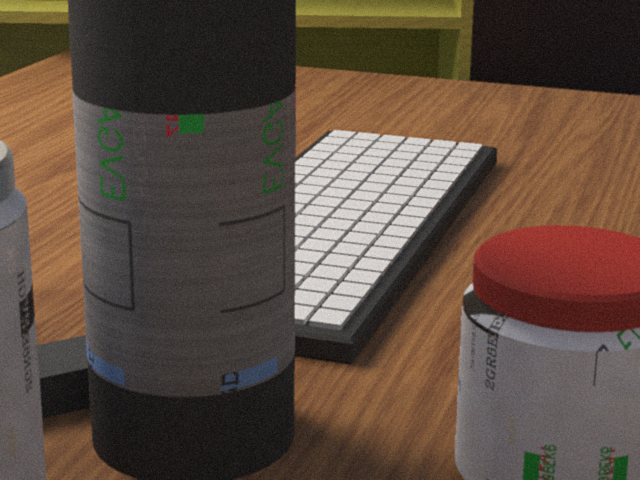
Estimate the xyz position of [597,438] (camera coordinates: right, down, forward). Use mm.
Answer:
(104, 74, 498)

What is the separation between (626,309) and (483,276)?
0.055 meters

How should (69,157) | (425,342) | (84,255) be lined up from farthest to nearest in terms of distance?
(69,157), (425,342), (84,255)

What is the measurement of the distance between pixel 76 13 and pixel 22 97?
66.5 centimetres

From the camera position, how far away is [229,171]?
0.501 meters

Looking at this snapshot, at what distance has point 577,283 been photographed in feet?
1.620

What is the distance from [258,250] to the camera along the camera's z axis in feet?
1.705

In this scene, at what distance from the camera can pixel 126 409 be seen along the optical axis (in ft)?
1.763

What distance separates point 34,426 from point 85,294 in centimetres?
6.9

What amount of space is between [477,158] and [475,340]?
43.4cm

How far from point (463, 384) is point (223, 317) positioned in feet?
0.324

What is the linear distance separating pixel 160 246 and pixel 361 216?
1.038 feet

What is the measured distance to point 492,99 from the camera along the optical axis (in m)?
1.150

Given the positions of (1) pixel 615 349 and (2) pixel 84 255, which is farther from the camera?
(2) pixel 84 255

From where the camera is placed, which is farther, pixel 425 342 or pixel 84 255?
pixel 425 342

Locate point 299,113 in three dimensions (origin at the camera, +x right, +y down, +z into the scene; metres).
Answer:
(-0.017, -0.104, 1.099)

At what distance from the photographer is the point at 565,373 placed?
490 mm

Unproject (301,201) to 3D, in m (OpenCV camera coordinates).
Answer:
(-0.012, -0.024, 0.831)

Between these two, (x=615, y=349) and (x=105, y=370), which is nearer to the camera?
(x=615, y=349)

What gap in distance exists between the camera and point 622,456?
1.651ft

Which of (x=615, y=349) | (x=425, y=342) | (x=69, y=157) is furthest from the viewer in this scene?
(x=69, y=157)

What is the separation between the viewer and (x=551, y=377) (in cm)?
49.2

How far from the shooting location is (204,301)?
0.515 meters
